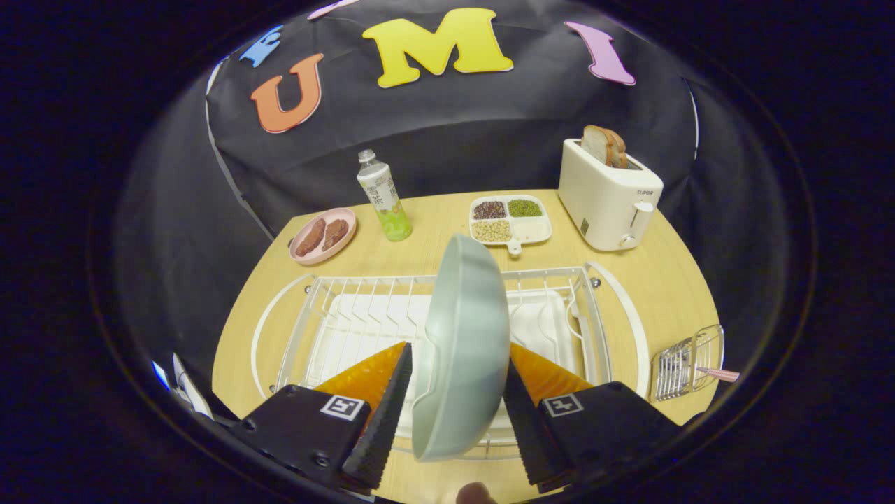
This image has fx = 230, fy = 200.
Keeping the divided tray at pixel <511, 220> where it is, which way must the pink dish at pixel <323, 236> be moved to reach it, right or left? right
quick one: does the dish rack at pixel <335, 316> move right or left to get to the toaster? right
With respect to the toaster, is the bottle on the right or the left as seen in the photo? left
